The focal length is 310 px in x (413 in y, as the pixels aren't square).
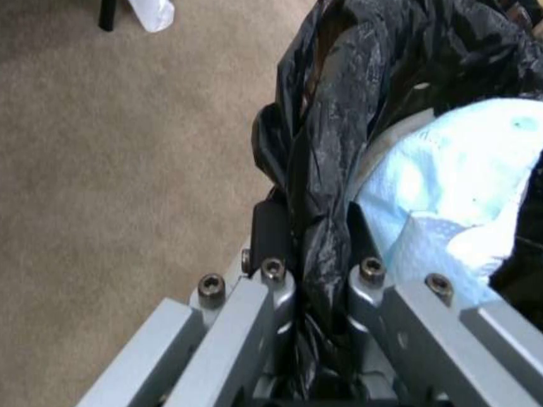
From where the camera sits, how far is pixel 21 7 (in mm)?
523

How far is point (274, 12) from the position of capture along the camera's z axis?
95.0 centimetres

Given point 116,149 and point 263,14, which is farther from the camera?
point 263,14

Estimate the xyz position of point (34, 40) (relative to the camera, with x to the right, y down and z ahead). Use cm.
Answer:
(-40.1, -20.7, 51.5)

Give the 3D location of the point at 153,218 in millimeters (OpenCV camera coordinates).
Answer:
(-201, 18, 525)

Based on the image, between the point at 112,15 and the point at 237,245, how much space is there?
1.344 ft

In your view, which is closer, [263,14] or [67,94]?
[67,94]

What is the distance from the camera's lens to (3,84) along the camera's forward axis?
1.537ft

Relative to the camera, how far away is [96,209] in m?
0.481

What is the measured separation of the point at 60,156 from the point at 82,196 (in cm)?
6.0

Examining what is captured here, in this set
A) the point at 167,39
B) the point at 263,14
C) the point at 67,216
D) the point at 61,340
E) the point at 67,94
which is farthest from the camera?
the point at 263,14

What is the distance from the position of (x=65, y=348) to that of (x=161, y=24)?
51.2 cm

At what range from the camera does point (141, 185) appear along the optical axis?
0.532m

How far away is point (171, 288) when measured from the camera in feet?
1.650

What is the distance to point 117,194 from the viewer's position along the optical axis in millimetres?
505

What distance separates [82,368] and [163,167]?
0.272 metres

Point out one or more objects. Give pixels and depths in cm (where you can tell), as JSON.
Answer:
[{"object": "black liner", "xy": [375, 65], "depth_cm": 13.0}, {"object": "pale blue mask", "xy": [452, 178]}]

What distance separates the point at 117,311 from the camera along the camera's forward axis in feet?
1.474
